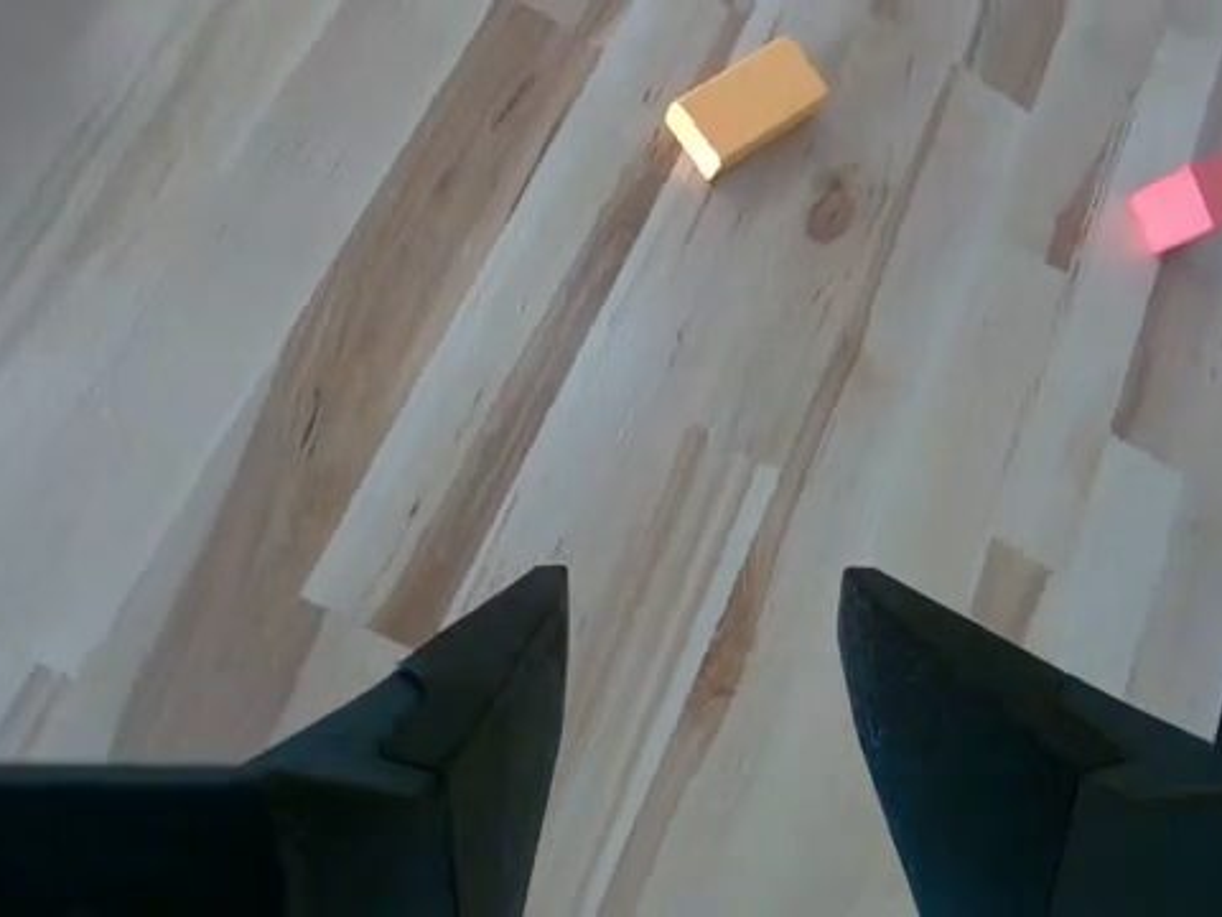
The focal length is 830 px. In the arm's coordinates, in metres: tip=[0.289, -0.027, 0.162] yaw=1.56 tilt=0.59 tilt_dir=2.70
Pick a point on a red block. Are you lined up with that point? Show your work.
Red block: at (1187, 205)
Spot straight below the gripper: (532, 616)
Gap right in the image ≈ 0.276 m
Gap up in the image ≈ 0.174 m
Image right, in the arm's axes = (cos(yaw), sin(yaw)) = (cos(1.56), sin(1.56)) = (0.011, 1.000)
Image up, in the arm's axes = (-sin(yaw), cos(yaw)) = (-1.000, 0.011)
Move = gap right · image right + gap up · image up = 0.276 · (0.011, 1.000) + 0.174 · (-1.000, 0.011) = (-0.171, 0.278) m
Goal = tip + move = (0.289, -0.027) + (-0.171, 0.278) = (0.118, 0.251) m
Length of the move = √((-0.171)² + 0.278²) = 0.326 m
Lined up (within 0.02 m)? 0.326 ≥ 0.02, so no
